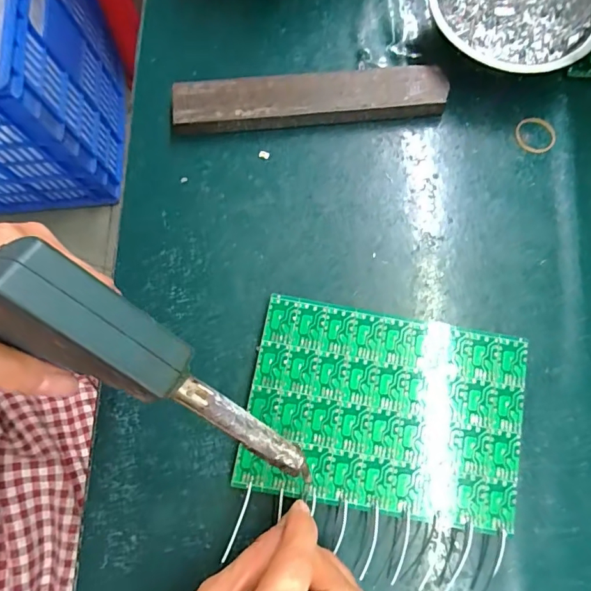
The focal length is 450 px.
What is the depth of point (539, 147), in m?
0.34
